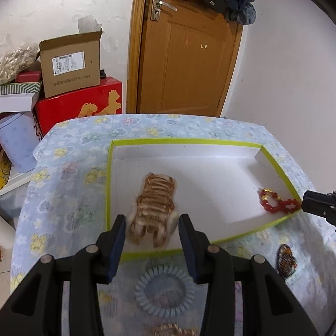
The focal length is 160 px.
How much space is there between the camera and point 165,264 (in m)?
0.134

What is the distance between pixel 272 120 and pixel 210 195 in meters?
1.245

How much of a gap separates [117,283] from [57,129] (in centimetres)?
30.3

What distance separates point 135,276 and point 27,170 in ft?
2.172

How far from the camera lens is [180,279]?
124 millimetres

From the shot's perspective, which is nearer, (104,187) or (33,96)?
(104,187)

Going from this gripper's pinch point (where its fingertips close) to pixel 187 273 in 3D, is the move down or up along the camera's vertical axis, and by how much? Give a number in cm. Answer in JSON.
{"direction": "down", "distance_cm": 5.9}

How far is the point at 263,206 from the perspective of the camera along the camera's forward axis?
0.204 m

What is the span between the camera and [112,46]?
1.929 ft

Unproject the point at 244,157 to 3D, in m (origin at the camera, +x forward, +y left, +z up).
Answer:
(0.285, -0.149, 0.022)

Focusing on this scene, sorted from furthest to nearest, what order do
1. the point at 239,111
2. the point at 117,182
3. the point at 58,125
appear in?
the point at 239,111 → the point at 58,125 → the point at 117,182

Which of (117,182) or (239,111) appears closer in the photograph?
(117,182)

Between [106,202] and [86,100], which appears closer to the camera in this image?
[106,202]

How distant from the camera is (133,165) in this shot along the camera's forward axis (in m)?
0.220

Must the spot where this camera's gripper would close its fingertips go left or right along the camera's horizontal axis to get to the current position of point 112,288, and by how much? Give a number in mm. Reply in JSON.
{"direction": "left", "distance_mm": 34}

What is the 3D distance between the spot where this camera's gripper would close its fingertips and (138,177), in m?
0.088

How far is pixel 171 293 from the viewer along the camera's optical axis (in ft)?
0.371

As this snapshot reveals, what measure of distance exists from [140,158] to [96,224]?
116mm

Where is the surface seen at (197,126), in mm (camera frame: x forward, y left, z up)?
(340, -67, 92)

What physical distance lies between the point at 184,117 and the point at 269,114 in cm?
110.9

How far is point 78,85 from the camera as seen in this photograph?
509mm

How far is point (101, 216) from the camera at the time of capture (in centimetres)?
15.8

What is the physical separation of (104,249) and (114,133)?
9.37 inches

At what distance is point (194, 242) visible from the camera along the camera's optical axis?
8.3 centimetres

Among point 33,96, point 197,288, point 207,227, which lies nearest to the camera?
point 197,288

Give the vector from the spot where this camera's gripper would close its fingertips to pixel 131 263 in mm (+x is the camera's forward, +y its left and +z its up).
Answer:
(1, 20, -48)

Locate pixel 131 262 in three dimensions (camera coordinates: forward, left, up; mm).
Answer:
(129, 33, -90)
